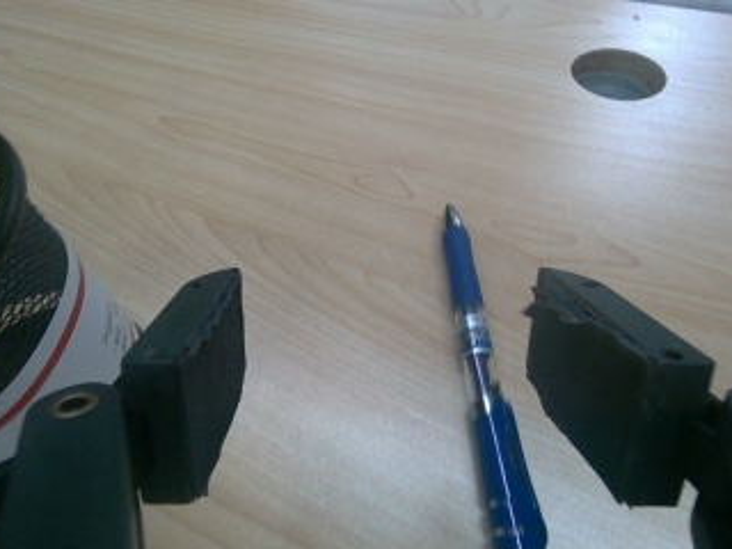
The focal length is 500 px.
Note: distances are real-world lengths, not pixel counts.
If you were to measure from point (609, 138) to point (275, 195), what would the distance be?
17.1 centimetres

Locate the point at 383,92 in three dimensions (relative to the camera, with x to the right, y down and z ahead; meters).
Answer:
(0.010, -0.104, 0.286)

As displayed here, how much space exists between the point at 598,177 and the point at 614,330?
0.608 ft

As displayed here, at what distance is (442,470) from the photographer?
165 mm

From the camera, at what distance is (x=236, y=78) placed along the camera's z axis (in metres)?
0.301

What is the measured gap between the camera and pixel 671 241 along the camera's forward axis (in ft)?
0.709

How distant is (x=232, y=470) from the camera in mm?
167

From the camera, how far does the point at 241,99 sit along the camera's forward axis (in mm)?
288

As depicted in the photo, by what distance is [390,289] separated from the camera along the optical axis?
0.680 ft

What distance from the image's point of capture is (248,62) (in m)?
0.310

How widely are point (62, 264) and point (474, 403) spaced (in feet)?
0.447

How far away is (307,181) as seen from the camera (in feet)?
0.805

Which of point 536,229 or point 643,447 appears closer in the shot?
point 643,447

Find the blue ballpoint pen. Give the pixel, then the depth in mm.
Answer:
(479, 344), 182 mm

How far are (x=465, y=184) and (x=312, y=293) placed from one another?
9.3 cm

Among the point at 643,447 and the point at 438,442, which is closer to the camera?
the point at 643,447

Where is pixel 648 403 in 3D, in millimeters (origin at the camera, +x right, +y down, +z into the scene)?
(39, 18, 71)

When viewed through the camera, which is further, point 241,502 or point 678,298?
point 678,298
